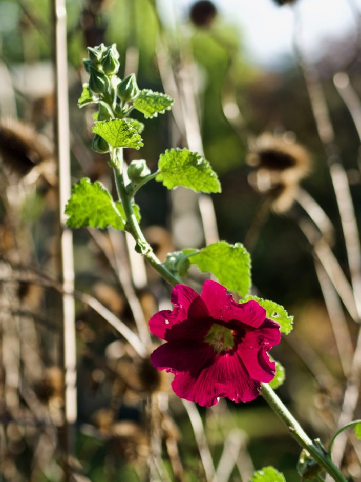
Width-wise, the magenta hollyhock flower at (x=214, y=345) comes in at 89 millimeters.
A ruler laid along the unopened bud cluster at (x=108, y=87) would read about 76 millimeters.
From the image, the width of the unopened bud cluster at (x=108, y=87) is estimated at 34 millimeters.
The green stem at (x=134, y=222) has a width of 8 millimeters.
